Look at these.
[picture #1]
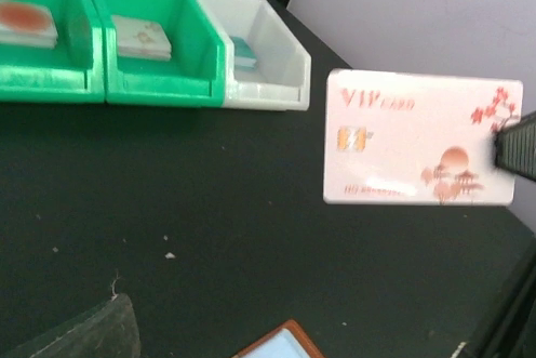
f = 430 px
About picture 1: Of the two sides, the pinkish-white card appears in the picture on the right.
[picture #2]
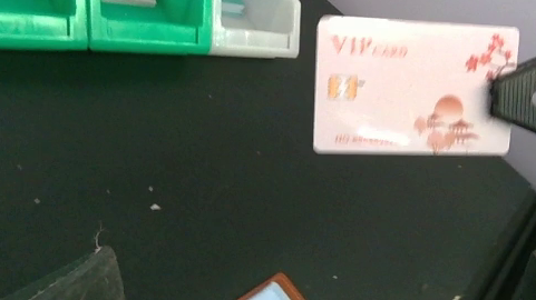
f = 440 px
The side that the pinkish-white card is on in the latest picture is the right.
